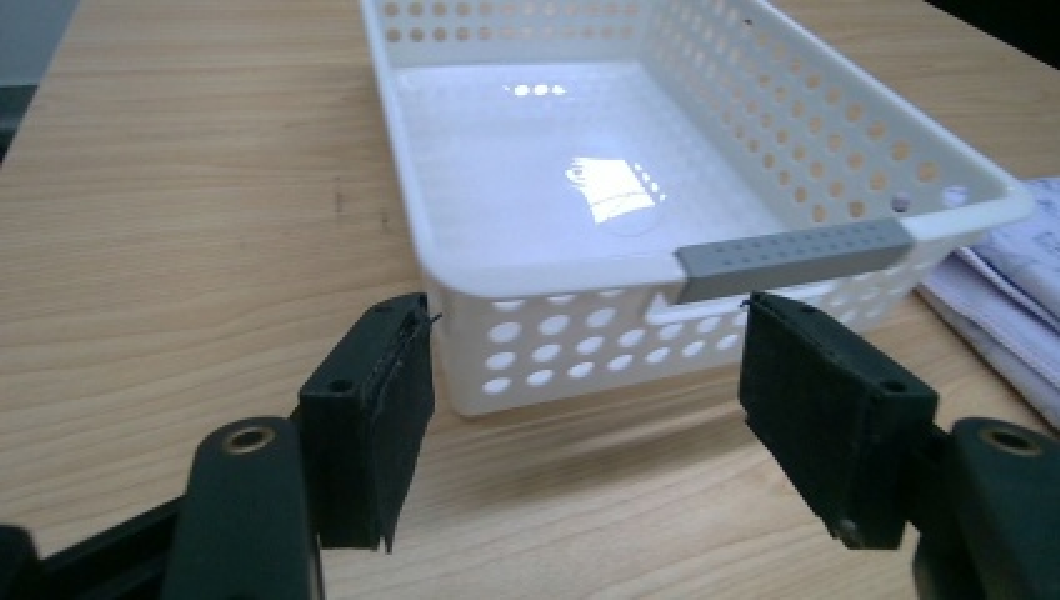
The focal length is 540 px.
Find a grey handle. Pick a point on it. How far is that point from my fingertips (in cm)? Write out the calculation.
Where the fingertips would meet: at (576, 336), depth ≈ 11.4 cm
Grey handle: at (773, 261), depth ≈ 14.7 cm
Ahead = object depth - fingertip depth = 14.7 - 11.4 = 3.3 cm
Right of the fingertips ≈ 5.6 cm
Down from the fingertips ≈ -1.8 cm
Distance = sqrt(ahead^2 + right^2 + down^2) = sqrt(3.3^2 + 5.6^2 + (-1.8)^2) = 6.7 cm
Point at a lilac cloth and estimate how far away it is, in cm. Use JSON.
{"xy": [991, 288], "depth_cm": 24.5}
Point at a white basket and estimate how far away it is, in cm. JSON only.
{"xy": [623, 133], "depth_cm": 33.6}
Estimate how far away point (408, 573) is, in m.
0.16
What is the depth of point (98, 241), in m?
0.23
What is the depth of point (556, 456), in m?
0.19
